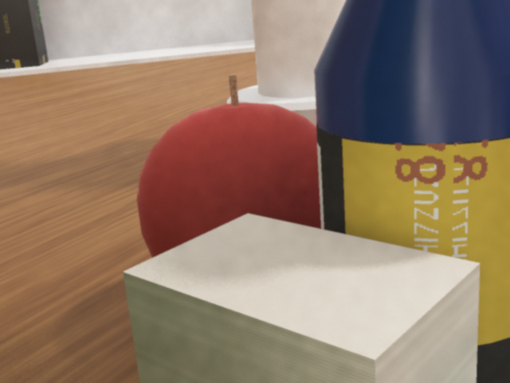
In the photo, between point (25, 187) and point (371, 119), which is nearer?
point (371, 119)

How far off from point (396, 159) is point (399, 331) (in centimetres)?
4.1

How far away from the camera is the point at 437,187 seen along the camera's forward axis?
124 mm

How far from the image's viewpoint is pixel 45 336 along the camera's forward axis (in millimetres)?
212

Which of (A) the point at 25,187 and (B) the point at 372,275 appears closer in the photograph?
(B) the point at 372,275

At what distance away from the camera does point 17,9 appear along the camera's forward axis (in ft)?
3.471

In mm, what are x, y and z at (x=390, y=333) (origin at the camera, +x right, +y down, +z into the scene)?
(20, 21, 95)

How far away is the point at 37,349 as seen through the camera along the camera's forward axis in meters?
0.205

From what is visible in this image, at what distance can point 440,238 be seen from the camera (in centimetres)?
12.8

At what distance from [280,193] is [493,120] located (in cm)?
7.9

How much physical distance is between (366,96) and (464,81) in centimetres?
1.8

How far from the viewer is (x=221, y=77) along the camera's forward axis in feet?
2.665

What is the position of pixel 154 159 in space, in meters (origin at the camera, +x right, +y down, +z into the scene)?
(-0.032, -0.010, 0.204)

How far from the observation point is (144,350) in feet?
0.417

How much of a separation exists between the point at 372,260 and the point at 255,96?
0.324 meters

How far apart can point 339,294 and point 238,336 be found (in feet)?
0.061

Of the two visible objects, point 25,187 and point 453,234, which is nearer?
point 453,234

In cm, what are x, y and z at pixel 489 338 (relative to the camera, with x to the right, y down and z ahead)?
(5.0, 3.1, 13.5)

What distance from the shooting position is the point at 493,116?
120 millimetres

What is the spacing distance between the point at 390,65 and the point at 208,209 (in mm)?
83

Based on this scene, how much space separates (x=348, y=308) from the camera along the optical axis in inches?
4.07
